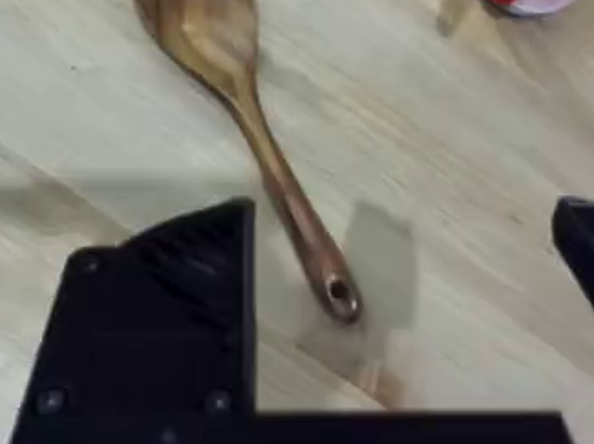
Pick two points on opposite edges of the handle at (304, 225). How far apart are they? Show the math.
Real span ≈ 14.9 cm
Edges: (241, 90), (350, 322)
Span in the image = sqrt((350 - 241)^2 + (322 - 90)^2) = 256 px
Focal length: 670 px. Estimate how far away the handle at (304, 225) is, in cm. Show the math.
Distance = focal length * real span / span in the image = 670 * 14.9 / 256 = 39.0 cm
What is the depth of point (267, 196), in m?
0.397
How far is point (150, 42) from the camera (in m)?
0.394
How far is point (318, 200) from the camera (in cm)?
40.5
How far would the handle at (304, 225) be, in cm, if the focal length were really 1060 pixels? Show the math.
Distance = focal length * real span / span in the image = 1060 * 14.9 / 256 = 61.7 cm
